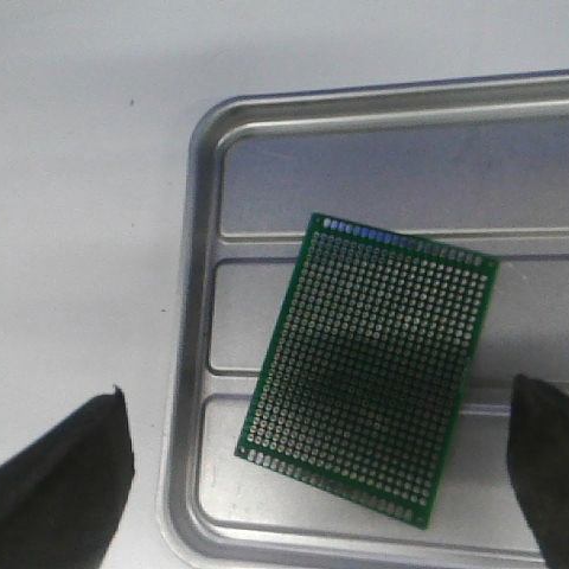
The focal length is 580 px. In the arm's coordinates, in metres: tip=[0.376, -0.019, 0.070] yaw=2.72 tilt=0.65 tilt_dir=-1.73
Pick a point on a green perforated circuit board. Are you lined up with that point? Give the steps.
Green perforated circuit board: pixel (369, 366)
Where the gripper would land if it went straight down: (362, 429)
Error right in the picture: about 0.003 m
Error up in the picture: about 0.018 m
Picture right, in the arm's axes = (cos(yaw), sin(yaw)) = (cos(2.72), sin(2.72)) = (-0.912, 0.409)
Picture up, in the arm's axes = (-sin(yaw), cos(yaw)) = (-0.409, -0.912)
Move = error right * picture right + error up * picture up = 0.003 * (-0.912, 0.409) + 0.018 * (-0.409, -0.912) = (-0.010, -0.015) m
Goal = tip + move = (0.376, -0.019) + (-0.010, -0.015) = (0.366, -0.034) m
Distance to move = sqrt((-0.010)^2 + (-0.015)^2) = 0.018 m
Lined up (within 0.02 m)? 0.018 < 0.02, so yes
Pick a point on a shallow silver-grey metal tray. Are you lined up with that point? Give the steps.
Shallow silver-grey metal tray: pixel (199, 356)
Where the gripper would land if it went straight down: (362, 429)
Error right in the picture: about -0.053 m
Error up in the picture: about 0.025 m
Picture right, in the arm's axes = (cos(yaw), sin(yaw)) = (cos(2.72), sin(2.72)) = (-0.912, 0.409)
Picture up, in the arm's axes = (-sin(yaw), cos(yaw)) = (-0.409, -0.912)
Move = error right * picture right + error up * picture up = -0.053 * (-0.912, 0.409) + 0.025 * (-0.409, -0.912) = (0.038, -0.044) m
Goal = tip + move = (0.376, -0.019) + (0.038, -0.044) = (0.414, -0.063) m
Distance to move = sqrt(0.038^2 + (-0.044)^2) = 0.058 m
Lined up (within 0.02 m)? 0.058 >= 0.02, so no
